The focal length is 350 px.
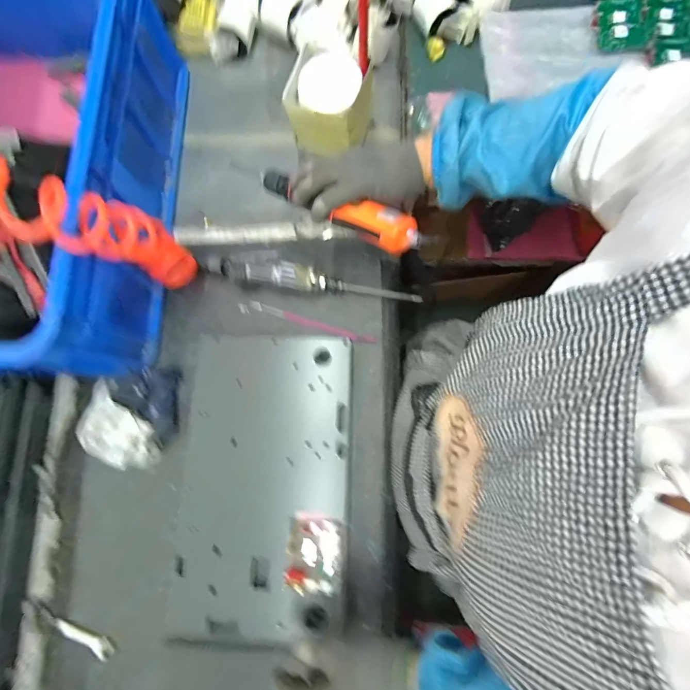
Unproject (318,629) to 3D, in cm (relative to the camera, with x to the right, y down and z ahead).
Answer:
(-3.4, 36.9, 45.4)

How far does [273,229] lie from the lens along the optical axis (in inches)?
23.03

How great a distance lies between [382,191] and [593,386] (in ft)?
1.06

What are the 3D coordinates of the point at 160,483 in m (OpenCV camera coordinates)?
(-0.269, 0.202, 0.511)

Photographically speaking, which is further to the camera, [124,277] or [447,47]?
[447,47]

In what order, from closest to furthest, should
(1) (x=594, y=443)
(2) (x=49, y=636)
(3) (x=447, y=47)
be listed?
(1) (x=594, y=443)
(2) (x=49, y=636)
(3) (x=447, y=47)

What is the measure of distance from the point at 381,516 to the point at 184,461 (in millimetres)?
296

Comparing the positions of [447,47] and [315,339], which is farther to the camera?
[447,47]

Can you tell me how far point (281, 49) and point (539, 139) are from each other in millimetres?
566

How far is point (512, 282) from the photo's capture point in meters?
1.07

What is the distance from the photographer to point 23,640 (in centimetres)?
47.7

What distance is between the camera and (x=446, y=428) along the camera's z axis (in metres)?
0.31

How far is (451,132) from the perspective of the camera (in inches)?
15.37

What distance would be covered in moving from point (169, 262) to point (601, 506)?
527 mm

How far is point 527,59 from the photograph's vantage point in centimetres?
61.1

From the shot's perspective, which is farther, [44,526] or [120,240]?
[44,526]

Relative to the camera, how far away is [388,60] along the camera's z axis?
2.022ft

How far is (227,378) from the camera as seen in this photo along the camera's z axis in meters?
0.53

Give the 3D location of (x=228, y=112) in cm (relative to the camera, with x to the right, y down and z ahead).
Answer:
(-22.7, -45.5, 68.6)

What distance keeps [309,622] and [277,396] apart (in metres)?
0.30

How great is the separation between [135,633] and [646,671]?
1.895 feet

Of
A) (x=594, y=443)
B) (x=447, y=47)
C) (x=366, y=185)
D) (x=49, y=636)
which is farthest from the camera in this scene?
(x=447, y=47)

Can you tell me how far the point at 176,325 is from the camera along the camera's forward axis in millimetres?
556
